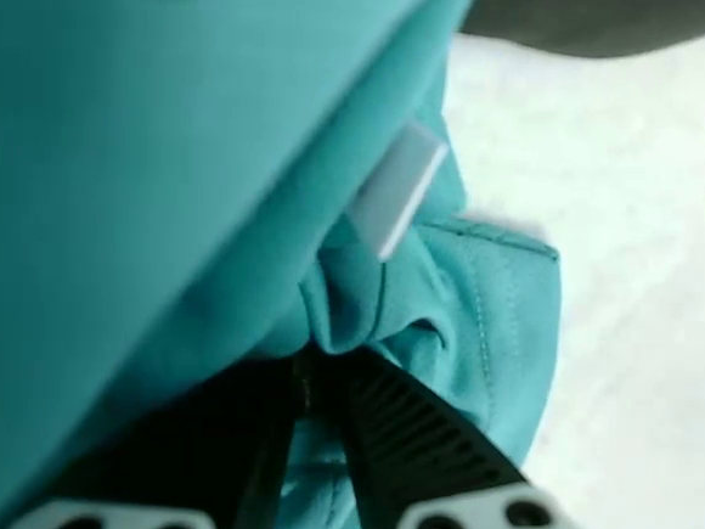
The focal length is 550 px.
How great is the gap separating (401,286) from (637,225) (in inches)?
1.66

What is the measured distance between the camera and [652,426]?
0.386ft

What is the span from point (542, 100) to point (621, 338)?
51 mm

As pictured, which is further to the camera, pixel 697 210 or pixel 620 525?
pixel 620 525

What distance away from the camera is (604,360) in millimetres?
107

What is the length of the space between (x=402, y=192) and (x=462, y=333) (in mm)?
52

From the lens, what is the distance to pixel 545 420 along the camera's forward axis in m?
0.115

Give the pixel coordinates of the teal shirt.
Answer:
(184,155)

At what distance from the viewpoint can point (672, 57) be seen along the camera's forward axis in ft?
0.256

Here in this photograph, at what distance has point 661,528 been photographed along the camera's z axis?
136 millimetres

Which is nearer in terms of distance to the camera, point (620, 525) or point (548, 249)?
point (548, 249)

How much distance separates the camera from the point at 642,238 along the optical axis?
0.093 metres

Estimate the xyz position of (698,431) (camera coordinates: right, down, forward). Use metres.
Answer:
(0.075, 0.036, 0.119)

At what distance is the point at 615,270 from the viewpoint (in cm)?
9.6

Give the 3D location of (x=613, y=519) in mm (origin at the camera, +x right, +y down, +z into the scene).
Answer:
(63, 62, 133)

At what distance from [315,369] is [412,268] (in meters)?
0.032

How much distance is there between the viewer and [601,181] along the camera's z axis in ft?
0.287
